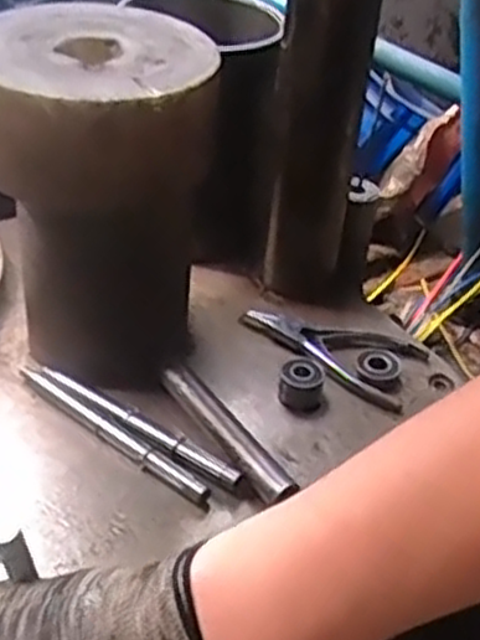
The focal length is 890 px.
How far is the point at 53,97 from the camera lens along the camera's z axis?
474 mm

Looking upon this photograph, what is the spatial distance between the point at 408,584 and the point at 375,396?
0.303 metres

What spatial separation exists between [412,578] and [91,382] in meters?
0.339

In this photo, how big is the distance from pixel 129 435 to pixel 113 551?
0.273 ft

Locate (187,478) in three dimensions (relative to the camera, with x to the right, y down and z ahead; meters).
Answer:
(-0.031, 0.096, 0.545)

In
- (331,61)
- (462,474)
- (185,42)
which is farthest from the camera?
(331,61)

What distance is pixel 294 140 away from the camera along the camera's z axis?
65.4cm

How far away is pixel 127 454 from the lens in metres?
0.566

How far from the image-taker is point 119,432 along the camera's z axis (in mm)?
573

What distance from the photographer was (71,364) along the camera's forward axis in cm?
61.5

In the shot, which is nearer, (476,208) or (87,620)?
(87,620)

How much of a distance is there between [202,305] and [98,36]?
22.6 cm

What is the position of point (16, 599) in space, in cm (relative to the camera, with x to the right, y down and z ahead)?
(-9.2, 11.6, 37.8)

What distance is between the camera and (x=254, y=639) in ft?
1.091

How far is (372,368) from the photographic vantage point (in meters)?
0.642

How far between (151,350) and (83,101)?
19.5 cm

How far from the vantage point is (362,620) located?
32.9 centimetres

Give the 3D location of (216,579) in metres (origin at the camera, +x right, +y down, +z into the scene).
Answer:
(-0.009, 0.099, 0.342)

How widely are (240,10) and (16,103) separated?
12.63 inches

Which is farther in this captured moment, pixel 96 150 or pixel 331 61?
pixel 331 61

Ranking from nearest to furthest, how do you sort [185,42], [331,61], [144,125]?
[144,125], [185,42], [331,61]

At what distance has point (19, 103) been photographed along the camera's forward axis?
48.0cm

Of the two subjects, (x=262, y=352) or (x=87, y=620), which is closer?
(x=87, y=620)
